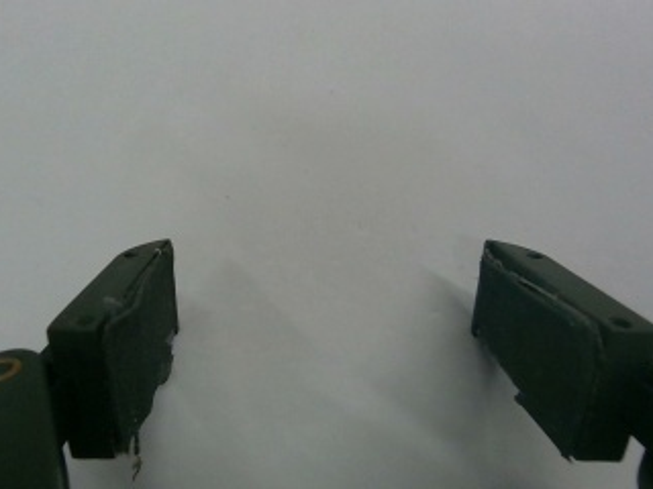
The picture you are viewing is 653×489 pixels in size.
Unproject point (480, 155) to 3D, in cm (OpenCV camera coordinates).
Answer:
(4.9, -2.8, 14.6)

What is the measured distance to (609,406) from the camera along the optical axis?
0.066 m

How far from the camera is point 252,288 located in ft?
0.384

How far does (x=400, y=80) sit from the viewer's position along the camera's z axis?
159 millimetres

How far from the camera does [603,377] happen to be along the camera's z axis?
0.065 m

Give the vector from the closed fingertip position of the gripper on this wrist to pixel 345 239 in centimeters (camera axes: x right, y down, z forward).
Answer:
(0.6, -0.8, 1.4)

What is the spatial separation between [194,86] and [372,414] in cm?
11.9

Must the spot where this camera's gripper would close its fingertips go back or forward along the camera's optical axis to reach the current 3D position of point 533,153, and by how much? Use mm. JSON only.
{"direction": "forward", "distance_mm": 36}

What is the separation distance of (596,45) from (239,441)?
0.188 m

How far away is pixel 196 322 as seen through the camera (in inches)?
4.36

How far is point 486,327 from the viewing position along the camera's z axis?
9.6cm

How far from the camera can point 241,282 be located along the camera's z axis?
11.7 cm

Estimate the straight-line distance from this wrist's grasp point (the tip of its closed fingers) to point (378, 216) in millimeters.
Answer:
29

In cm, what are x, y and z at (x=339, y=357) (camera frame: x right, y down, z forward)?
(0.3, 2.8, 11.1)

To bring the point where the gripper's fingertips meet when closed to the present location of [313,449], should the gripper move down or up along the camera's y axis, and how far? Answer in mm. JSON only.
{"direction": "down", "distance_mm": 40}

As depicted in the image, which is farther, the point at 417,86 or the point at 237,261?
the point at 417,86

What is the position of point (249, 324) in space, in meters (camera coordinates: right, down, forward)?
(-0.020, 0.021, 0.112)

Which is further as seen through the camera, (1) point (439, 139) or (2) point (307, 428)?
(1) point (439, 139)

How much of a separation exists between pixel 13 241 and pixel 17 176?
0.023 metres

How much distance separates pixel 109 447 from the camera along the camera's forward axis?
6.4 centimetres

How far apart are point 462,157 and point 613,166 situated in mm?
49

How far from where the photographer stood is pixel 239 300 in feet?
0.377

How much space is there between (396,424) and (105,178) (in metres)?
0.106

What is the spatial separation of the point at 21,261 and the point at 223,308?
0.187 ft

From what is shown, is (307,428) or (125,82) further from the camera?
(125,82)
